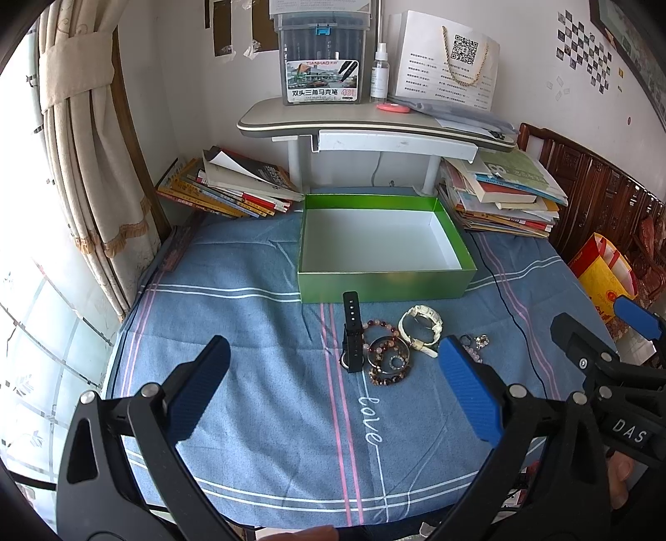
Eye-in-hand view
Find the depth of the spot at [464, 175].

48.2cm

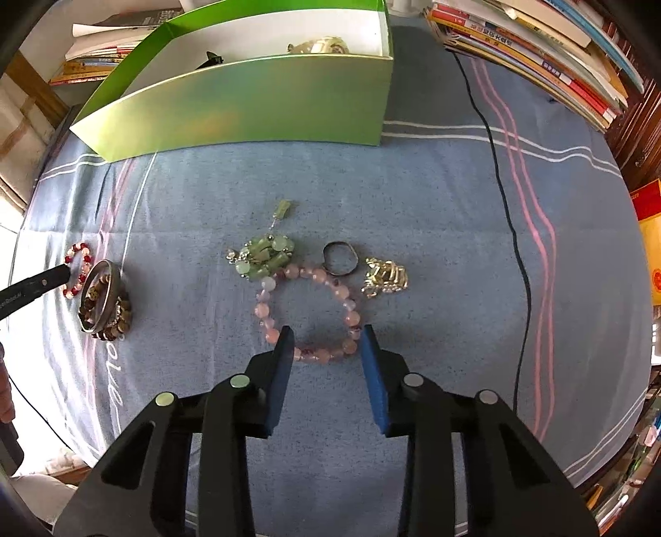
Find the depth of the spot at [422, 179].

15.3cm

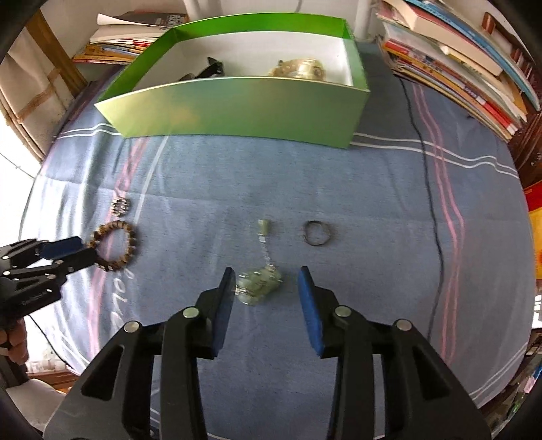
Find the depth of the spot at [181, 373].

4.5cm

